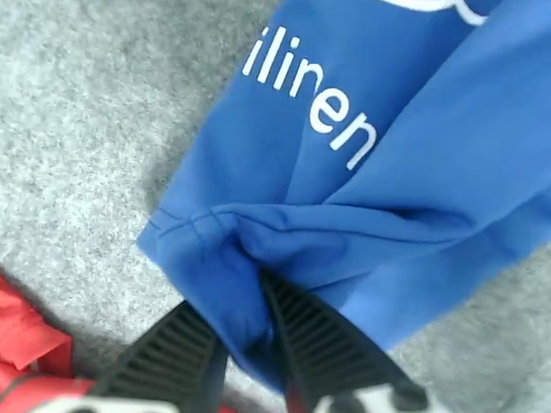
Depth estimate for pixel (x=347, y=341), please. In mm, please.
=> 94
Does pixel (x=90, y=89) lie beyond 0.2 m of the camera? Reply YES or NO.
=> NO
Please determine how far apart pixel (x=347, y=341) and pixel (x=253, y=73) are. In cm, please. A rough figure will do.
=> 10
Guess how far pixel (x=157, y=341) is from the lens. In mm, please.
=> 95
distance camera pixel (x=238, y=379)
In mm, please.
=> 215
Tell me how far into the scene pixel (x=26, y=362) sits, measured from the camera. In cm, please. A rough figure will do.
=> 18
